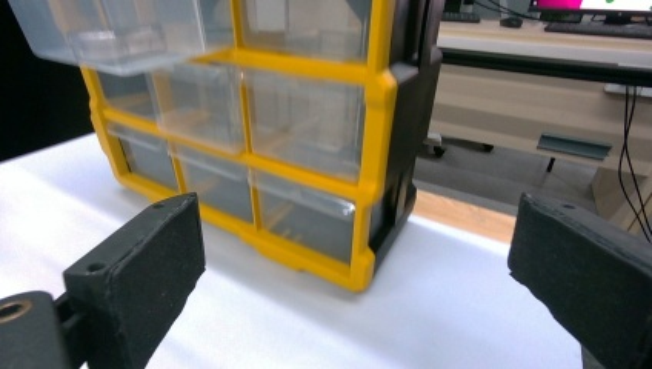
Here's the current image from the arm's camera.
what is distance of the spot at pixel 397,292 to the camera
32.9 cm

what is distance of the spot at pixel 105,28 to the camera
19.9 cm

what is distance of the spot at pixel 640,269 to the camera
6.0 cm

